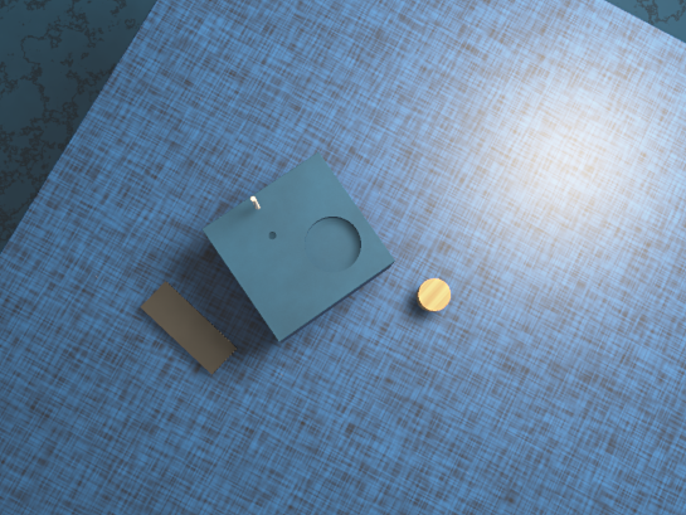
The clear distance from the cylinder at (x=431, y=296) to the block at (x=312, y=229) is 0.035 metres.
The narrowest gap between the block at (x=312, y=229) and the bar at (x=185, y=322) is 0.040 metres.
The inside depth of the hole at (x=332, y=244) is 0.007 metres.
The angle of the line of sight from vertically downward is 6°.
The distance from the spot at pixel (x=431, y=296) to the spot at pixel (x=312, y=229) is 0.136 metres.
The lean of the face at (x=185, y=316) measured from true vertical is 90°.
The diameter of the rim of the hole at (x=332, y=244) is 0.052 metres.
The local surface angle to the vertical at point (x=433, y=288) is 90°.
